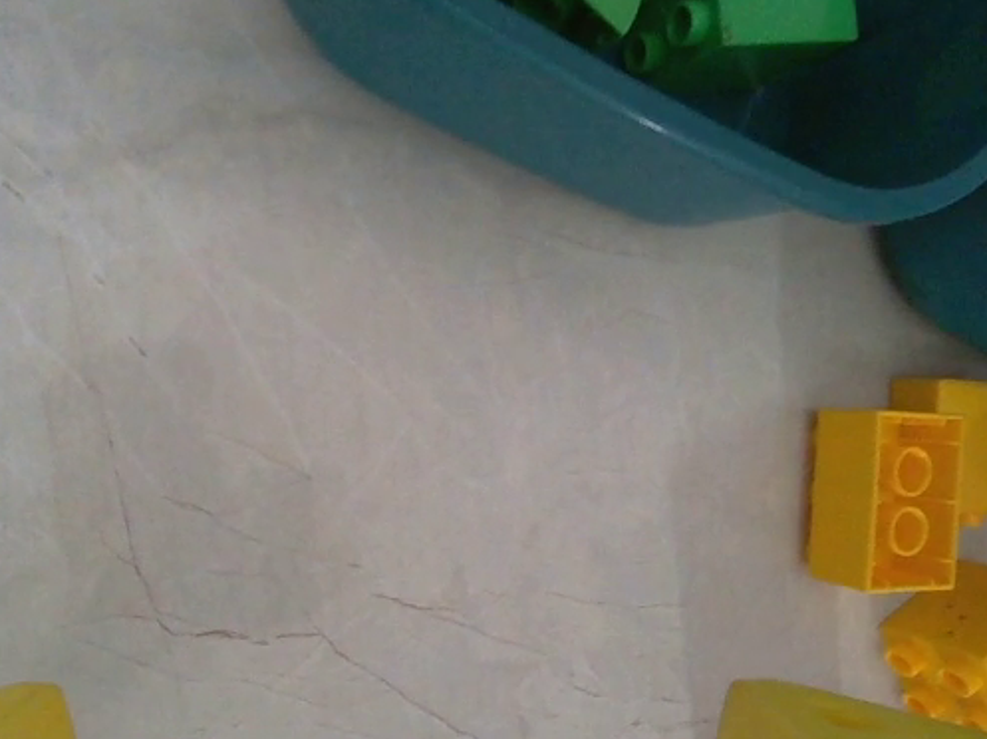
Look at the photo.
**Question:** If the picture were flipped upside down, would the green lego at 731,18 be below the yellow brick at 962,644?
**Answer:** yes

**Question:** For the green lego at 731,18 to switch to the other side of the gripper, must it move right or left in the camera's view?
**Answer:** left

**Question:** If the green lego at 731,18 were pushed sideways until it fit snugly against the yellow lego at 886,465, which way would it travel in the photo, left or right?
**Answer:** right

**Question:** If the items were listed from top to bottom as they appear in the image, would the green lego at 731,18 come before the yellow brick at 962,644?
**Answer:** yes

